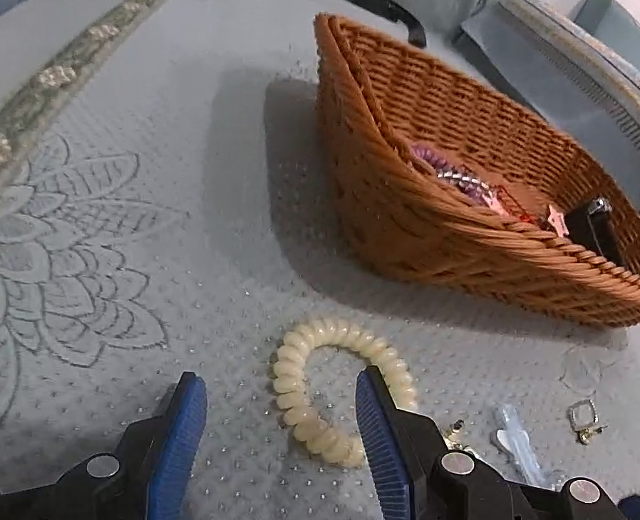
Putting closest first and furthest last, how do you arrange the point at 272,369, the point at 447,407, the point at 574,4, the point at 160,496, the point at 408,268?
the point at 160,496 < the point at 272,369 < the point at 447,407 < the point at 408,268 < the point at 574,4

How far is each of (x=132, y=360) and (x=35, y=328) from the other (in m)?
0.034

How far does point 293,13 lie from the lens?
496 mm

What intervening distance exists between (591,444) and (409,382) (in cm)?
12.6

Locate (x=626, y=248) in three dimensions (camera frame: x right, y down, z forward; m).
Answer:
(0.249, -0.011, 0.292)

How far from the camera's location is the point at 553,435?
177 millimetres

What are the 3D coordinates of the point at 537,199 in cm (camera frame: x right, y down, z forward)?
(18.1, -5.1, 33.1)

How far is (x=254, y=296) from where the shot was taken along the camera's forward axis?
0.161 metres

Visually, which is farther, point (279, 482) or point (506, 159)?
point (506, 159)

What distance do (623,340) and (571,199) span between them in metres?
0.133

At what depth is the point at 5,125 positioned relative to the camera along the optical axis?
6.67 inches

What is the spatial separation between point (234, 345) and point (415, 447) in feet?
0.253

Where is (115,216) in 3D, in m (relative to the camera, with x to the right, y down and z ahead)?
(-0.080, -0.018, 0.160)

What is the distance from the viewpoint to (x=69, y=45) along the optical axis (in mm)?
240

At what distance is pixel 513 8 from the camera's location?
844 millimetres

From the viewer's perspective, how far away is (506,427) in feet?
0.551

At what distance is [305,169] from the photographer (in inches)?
9.08

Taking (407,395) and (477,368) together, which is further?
(477,368)

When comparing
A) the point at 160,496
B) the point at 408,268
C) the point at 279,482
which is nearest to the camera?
the point at 160,496

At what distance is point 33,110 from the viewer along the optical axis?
0.604ft

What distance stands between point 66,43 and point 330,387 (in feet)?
0.930

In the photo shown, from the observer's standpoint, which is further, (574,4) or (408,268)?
(574,4)

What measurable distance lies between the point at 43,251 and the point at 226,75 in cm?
19.2
